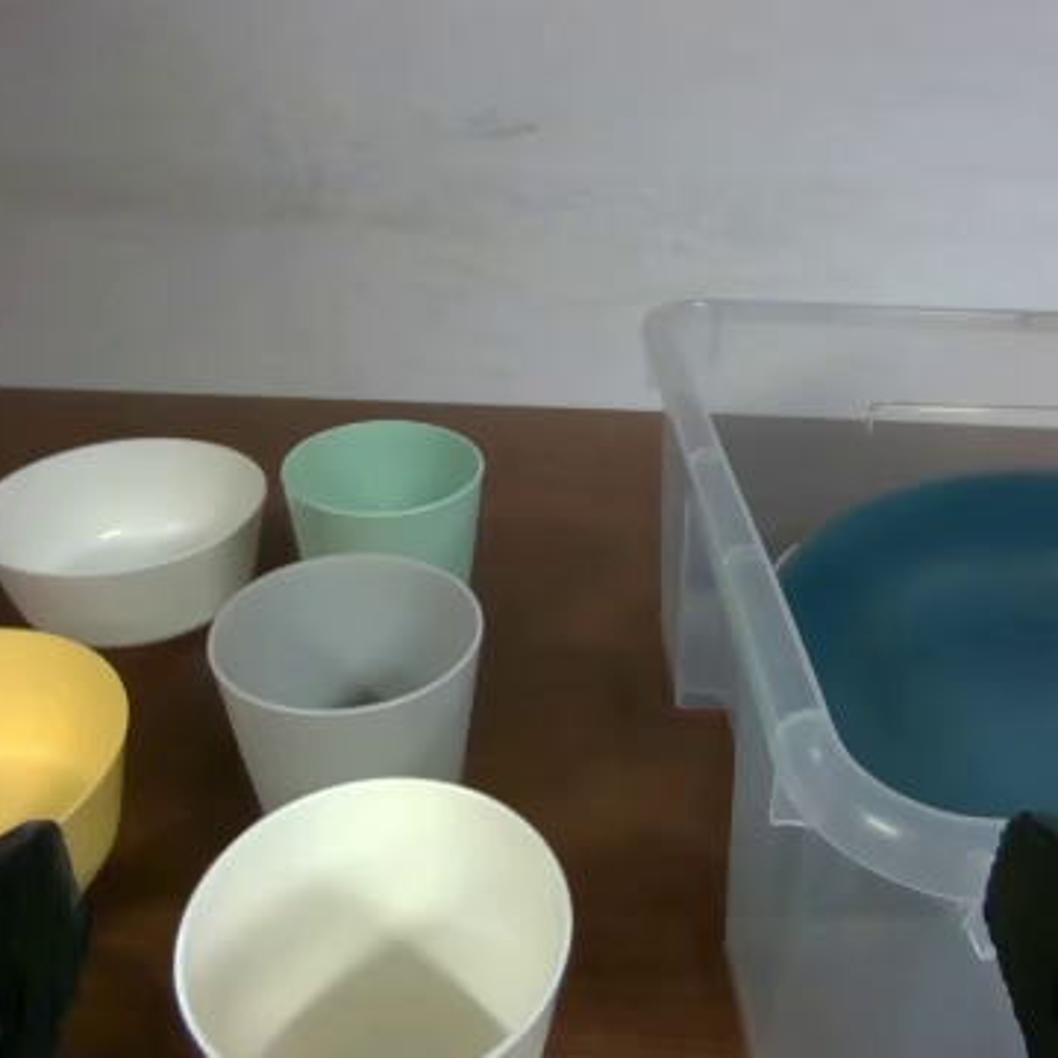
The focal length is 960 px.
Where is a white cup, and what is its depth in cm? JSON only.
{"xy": [345, 636], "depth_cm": 31.2}
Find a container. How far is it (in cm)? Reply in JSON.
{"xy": [833, 401], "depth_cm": 39.4}
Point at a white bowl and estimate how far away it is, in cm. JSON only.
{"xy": [116, 527], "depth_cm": 45.1}
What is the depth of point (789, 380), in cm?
38.9
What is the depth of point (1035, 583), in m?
0.370
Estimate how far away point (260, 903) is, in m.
0.208
